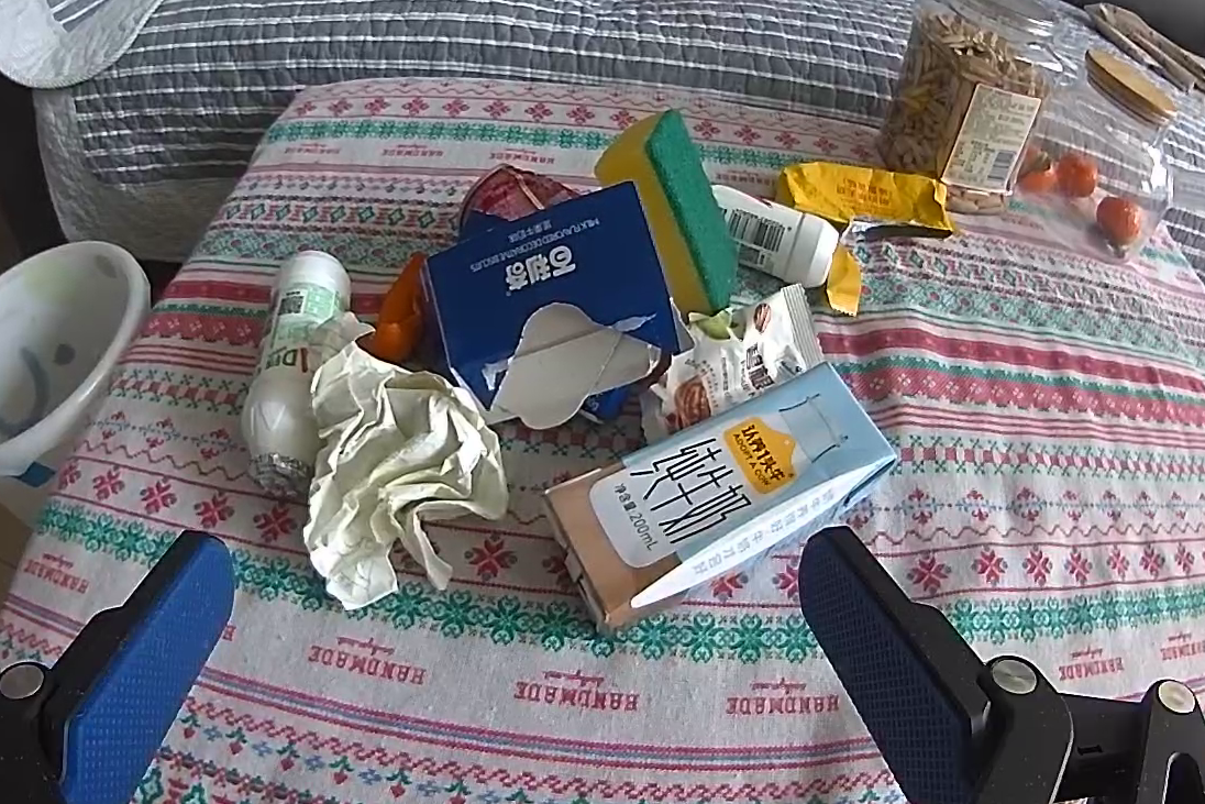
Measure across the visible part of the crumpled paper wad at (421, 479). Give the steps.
Actual size ~ 6.6 cm
Edges: (315, 474), (507, 483)
Size in pixels = sqrt((507 - 315)**2 + (483 - 474)**2) = 192 px
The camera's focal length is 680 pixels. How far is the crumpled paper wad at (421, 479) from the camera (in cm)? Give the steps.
Depth = focal length * actual size / size in pixels = 680 * 6.6 / 192 = 23.4 cm
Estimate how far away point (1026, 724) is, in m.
0.053
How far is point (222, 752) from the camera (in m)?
0.180
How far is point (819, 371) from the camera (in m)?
0.233
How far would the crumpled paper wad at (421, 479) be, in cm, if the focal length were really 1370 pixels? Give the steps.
Depth = focal length * actual size / size in pixels = 1370 * 6.6 / 192 = 47.1 cm
